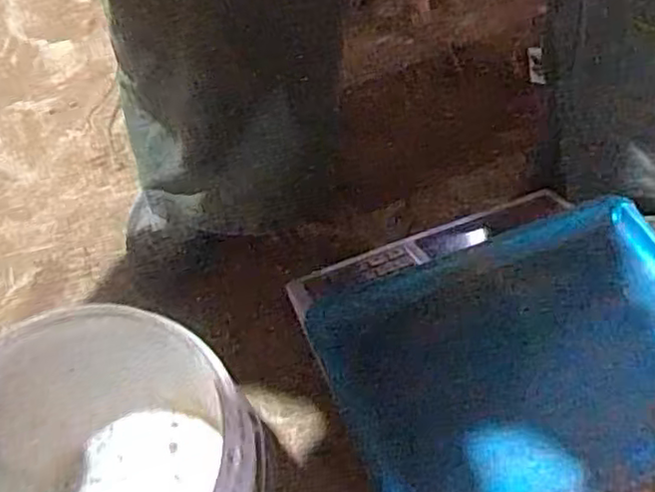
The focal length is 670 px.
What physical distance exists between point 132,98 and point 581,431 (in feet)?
1.632

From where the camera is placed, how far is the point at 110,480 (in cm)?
58.9

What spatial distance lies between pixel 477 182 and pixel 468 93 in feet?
0.497

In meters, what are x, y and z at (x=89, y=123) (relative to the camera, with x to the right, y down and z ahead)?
(-0.314, -0.162, 0.887)

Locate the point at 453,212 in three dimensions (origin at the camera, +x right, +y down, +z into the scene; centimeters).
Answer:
(15.3, -4.1, 81.0)

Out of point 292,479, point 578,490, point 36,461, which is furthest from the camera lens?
point 292,479

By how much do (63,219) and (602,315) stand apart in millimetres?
611

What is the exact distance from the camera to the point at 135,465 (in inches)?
23.38

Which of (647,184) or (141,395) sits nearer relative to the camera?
(141,395)

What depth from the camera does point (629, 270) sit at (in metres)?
0.609

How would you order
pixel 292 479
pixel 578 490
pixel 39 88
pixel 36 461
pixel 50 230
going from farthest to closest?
pixel 39 88 → pixel 50 230 → pixel 292 479 → pixel 36 461 → pixel 578 490

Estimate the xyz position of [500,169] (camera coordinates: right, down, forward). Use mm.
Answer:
(218, -96, 837)

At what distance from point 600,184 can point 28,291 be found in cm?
62.1

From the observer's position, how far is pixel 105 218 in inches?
31.73

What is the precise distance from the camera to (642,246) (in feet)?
2.030

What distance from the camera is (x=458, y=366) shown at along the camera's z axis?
571mm

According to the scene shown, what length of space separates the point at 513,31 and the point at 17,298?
2.430 feet

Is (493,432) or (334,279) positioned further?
(334,279)

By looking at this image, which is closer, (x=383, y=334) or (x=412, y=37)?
(x=383, y=334)

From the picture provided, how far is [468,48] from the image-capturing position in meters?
0.945

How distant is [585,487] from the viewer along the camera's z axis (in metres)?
0.503

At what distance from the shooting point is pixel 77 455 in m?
0.600

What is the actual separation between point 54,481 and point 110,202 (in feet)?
1.172
